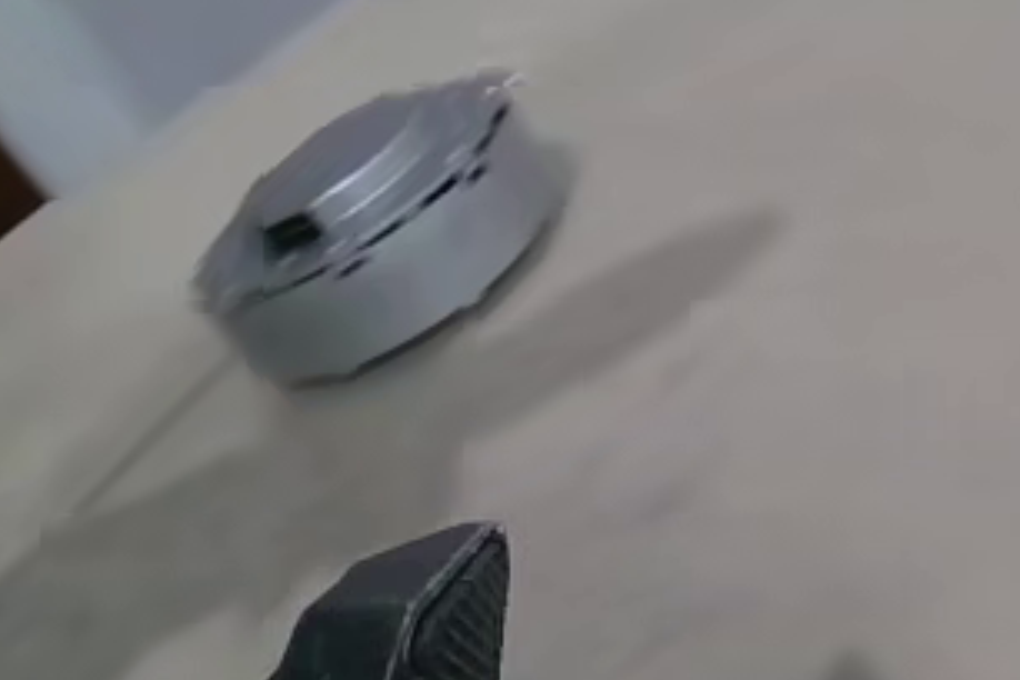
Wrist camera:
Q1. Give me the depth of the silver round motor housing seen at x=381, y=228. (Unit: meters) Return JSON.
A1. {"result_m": 0.301}

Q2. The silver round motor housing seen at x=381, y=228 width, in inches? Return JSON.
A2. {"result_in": 3.6}

